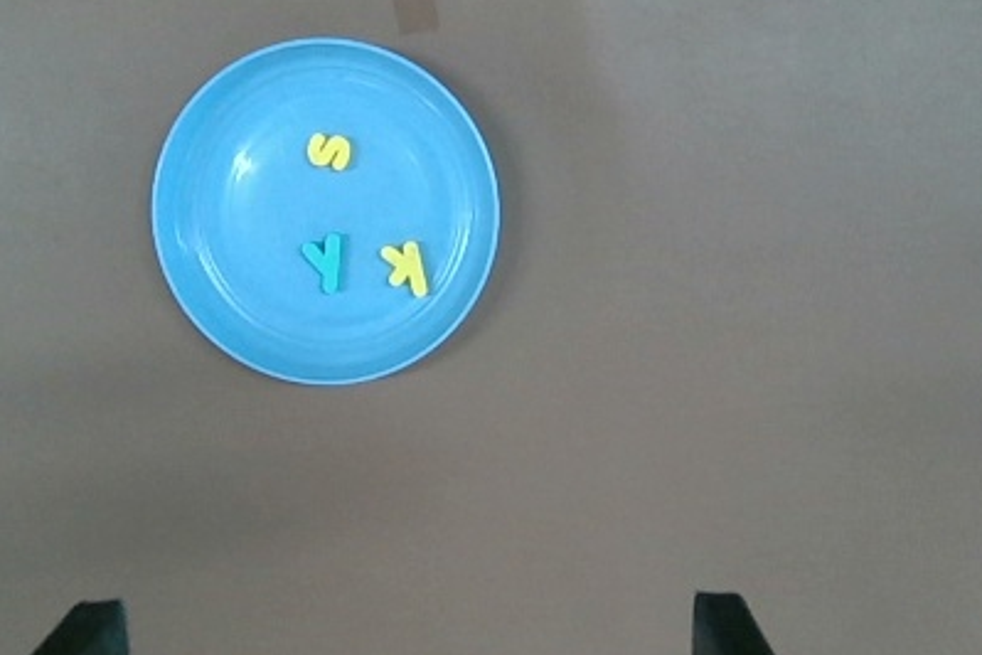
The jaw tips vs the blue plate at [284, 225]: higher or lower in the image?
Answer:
The jaw tips are lower in the image.
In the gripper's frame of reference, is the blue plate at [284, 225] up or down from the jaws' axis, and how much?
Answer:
The gripper should go 4.4 cm up.
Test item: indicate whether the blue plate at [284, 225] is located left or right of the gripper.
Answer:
Pretty sure it's left.
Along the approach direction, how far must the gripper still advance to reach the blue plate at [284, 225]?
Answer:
About 40.5 cm, forward only.
